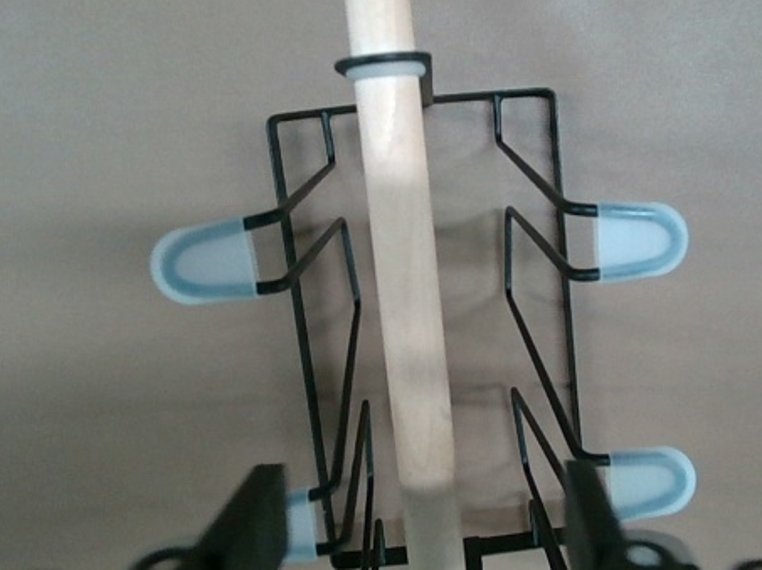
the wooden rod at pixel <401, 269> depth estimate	5.8 in.
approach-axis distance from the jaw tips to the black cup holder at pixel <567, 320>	6.4 in.
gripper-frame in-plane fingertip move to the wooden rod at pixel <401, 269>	0.2 in left; 2.3 in up.
